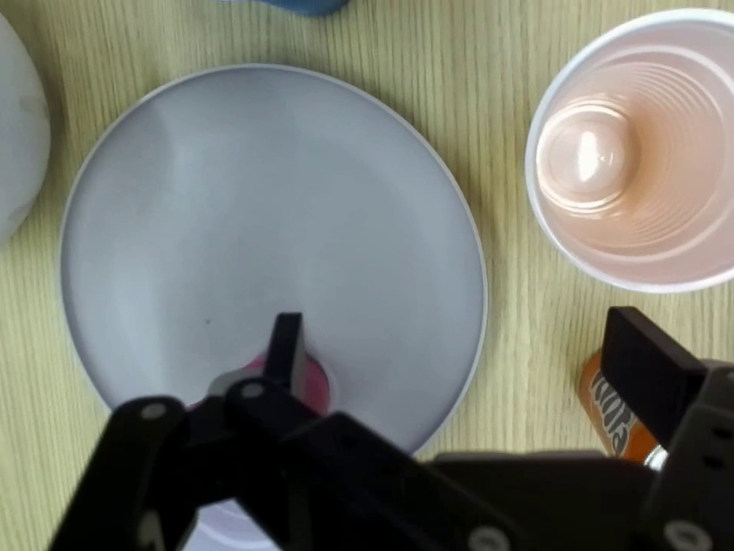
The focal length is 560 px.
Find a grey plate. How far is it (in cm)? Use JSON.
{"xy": [267, 201], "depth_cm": 33.2}
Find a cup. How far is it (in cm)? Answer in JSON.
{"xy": [675, 158], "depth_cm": 26.5}
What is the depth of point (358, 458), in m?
0.088
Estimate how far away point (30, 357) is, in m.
0.384
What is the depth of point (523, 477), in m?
0.092
